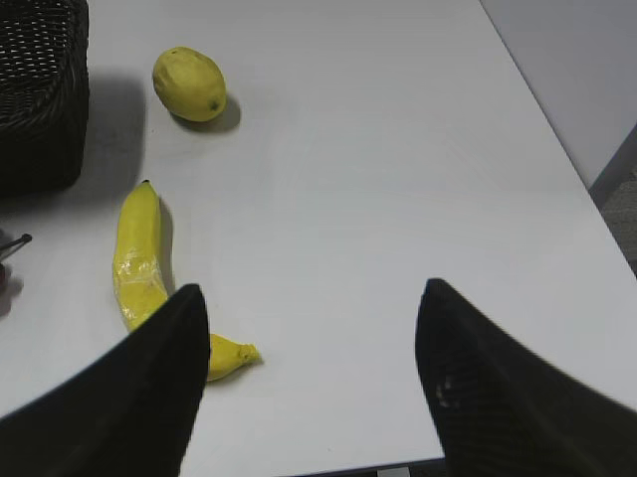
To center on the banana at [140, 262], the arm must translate left.
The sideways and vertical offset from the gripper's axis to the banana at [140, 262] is 12.3 cm left and 10.2 cm down.
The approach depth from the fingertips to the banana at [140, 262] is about 21.5 cm.
